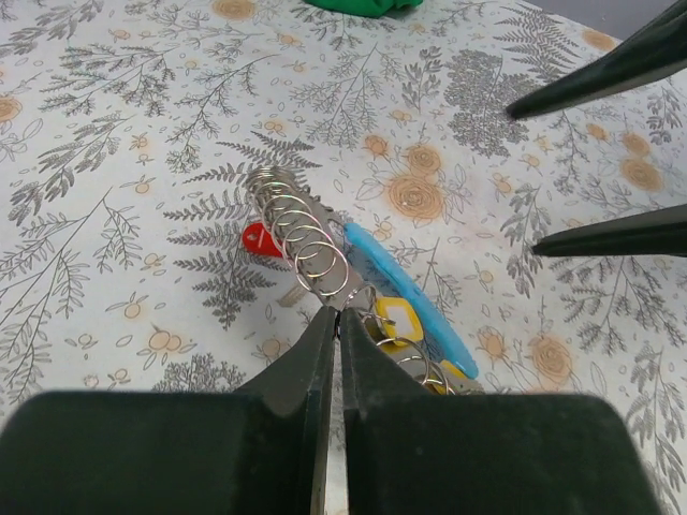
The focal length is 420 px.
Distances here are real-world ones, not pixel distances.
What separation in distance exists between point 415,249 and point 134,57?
27.4cm

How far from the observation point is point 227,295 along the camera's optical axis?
0.796ft

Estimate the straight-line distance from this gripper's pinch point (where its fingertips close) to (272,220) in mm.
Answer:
63

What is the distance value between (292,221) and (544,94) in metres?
0.109

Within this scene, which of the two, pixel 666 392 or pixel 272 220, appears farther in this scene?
pixel 666 392

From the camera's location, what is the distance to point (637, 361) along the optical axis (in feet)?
0.868

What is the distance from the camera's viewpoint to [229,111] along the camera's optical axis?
12.62 inches

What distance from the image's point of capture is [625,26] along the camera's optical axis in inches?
20.68

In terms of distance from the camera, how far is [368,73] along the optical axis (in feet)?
1.227

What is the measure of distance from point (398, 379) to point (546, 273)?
243 mm

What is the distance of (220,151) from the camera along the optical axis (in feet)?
0.976

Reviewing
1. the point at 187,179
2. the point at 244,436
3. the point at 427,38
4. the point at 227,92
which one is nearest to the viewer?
the point at 244,436

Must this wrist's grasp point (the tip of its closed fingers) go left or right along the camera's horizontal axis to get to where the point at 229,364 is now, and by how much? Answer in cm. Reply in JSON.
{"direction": "left", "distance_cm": 5.9}

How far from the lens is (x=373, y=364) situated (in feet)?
0.307

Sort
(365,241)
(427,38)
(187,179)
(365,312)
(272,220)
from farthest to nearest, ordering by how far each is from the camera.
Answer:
1. (427,38)
2. (187,179)
3. (365,241)
4. (272,220)
5. (365,312)

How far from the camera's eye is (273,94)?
33.8 cm

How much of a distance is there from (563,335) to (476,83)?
253mm

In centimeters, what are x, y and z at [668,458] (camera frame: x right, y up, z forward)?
(18.3, -11.1, 23.5)

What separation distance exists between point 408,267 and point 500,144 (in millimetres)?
159

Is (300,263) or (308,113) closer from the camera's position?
(300,263)

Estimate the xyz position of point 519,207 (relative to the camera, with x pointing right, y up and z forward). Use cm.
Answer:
(13.2, 4.2, 31.9)

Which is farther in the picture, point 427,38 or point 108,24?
point 427,38

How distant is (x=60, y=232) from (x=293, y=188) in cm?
15.3

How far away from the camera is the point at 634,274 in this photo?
30.3 cm

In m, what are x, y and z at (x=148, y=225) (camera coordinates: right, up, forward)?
(-0.122, 0.023, 0.257)

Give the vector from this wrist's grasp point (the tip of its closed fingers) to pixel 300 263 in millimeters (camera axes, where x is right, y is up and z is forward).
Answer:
(-15, 18, 24)

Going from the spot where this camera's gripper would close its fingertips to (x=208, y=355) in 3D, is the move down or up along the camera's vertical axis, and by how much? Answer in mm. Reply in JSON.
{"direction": "down", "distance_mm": 31}
